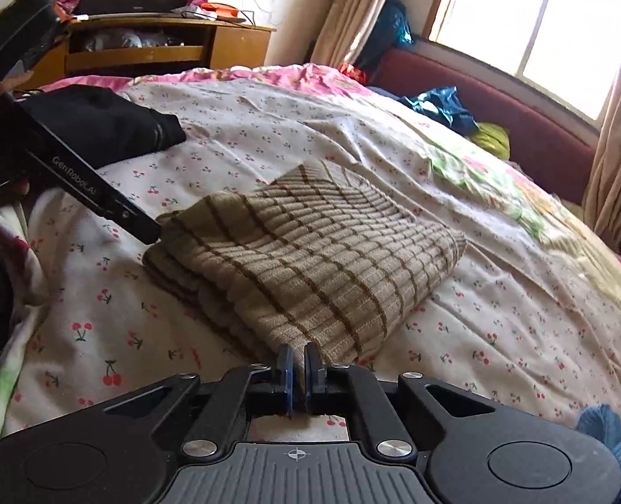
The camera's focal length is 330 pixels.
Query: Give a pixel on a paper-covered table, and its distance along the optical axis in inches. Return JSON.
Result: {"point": null, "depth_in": null}
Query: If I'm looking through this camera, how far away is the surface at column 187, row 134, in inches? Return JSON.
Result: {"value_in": 16.6}
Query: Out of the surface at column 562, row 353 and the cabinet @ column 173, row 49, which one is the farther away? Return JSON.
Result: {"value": "cabinet @ column 173, row 49"}
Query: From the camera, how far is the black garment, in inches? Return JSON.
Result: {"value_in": 12.8}
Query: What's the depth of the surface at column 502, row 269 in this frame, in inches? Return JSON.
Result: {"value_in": 16.0}
